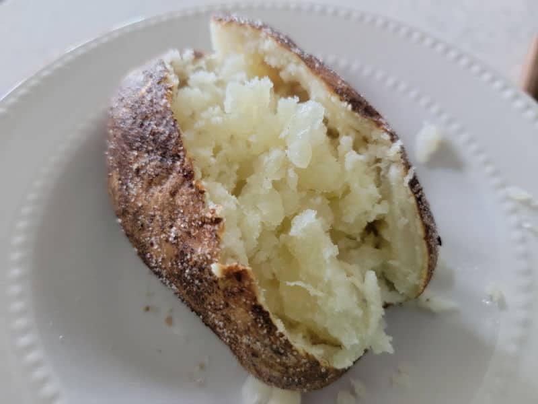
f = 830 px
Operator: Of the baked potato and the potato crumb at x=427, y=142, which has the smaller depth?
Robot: The baked potato is nearer the lens.
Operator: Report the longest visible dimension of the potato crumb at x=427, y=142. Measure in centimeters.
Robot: close to 1.4 cm
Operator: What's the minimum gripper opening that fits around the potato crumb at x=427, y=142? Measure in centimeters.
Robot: The potato crumb at x=427, y=142: about 0.9 cm.
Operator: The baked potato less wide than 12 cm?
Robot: yes
